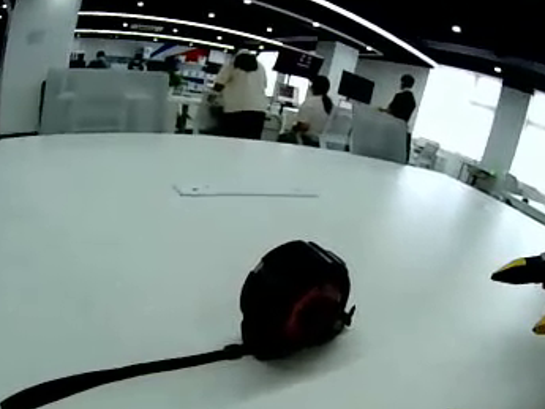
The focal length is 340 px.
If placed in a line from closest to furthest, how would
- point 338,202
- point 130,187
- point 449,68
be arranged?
point 130,187
point 338,202
point 449,68

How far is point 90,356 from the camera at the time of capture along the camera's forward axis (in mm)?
203

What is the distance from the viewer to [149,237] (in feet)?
1.283

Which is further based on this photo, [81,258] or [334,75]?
[334,75]

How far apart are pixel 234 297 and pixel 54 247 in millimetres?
219

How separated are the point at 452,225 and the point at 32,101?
5440mm

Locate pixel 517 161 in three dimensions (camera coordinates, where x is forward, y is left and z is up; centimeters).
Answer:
(459.6, -411.3, 89.1)

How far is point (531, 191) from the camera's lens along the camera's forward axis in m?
4.291

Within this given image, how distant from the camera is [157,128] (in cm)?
111.2

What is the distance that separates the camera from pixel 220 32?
651.2cm

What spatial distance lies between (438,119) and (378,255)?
6702mm

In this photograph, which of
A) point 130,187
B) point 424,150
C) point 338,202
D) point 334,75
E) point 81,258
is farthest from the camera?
point 334,75

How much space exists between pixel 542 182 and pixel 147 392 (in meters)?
5.992

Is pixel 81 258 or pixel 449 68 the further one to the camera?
pixel 449 68

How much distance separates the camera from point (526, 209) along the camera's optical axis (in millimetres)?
2257

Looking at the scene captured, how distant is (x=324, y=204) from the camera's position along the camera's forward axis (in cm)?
65.7

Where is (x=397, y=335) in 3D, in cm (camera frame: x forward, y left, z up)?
(29.7, -12.3, -12.8)

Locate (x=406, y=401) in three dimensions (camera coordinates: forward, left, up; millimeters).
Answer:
(213, -104, -152)

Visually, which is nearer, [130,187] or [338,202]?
[130,187]

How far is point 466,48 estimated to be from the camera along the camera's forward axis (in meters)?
4.595

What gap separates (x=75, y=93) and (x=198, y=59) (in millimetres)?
6072

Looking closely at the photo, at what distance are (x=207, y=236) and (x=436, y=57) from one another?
23.777 feet

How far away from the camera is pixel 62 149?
2.346 feet
